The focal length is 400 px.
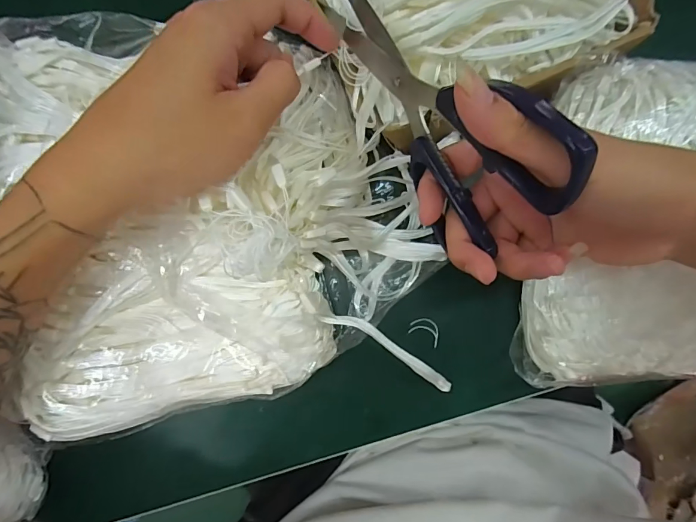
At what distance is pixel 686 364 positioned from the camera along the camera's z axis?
273 mm

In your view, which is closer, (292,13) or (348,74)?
(292,13)

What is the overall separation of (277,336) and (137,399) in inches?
3.21

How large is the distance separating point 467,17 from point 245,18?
0.435 ft

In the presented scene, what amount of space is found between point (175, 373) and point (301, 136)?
0.505 ft

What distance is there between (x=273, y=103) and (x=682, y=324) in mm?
287

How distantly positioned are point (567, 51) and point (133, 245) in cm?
29.0

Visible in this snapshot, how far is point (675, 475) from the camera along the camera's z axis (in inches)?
37.63

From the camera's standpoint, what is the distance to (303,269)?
9.98 inches

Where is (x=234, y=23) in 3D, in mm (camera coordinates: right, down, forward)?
(-51, -106, 180)

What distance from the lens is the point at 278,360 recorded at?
0.233 metres

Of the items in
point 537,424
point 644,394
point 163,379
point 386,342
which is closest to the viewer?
point 163,379

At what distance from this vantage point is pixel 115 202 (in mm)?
173

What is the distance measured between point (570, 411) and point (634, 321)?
0.179 m

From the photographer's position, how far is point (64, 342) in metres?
0.220

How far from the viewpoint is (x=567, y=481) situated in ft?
1.170

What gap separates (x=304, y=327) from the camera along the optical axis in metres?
0.233

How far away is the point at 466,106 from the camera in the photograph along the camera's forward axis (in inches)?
6.24

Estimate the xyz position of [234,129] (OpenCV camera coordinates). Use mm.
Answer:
(-53, -61, 188)

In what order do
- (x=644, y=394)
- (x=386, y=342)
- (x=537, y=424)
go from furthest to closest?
(x=644, y=394) → (x=537, y=424) → (x=386, y=342)

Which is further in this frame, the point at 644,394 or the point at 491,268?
the point at 644,394

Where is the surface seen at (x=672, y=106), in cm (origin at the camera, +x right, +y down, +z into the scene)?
(18.6, -8.8, 23.3)
